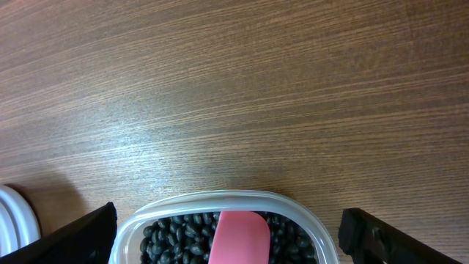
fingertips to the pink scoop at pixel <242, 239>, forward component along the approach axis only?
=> 3.4 centimeters from the fingertips.
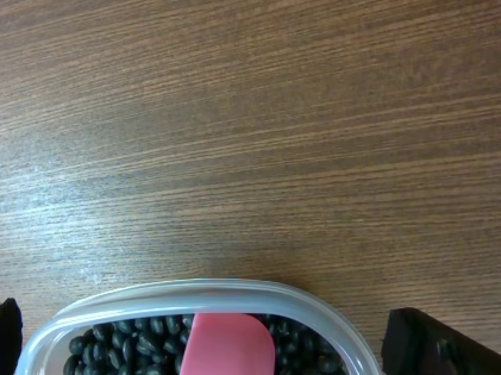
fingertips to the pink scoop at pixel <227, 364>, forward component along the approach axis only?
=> 3.3 centimeters from the fingertips.
